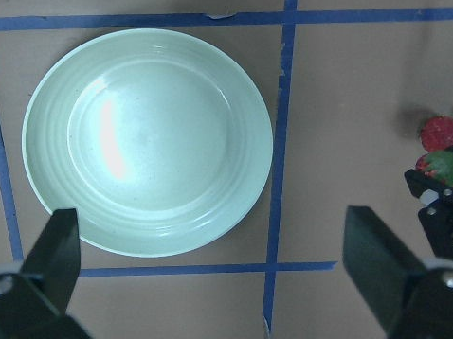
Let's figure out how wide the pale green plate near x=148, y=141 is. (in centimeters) 19.6 centimeters wide.
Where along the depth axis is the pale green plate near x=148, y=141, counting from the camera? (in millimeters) The pale green plate near x=148, y=141 sits about 367 millimeters away.
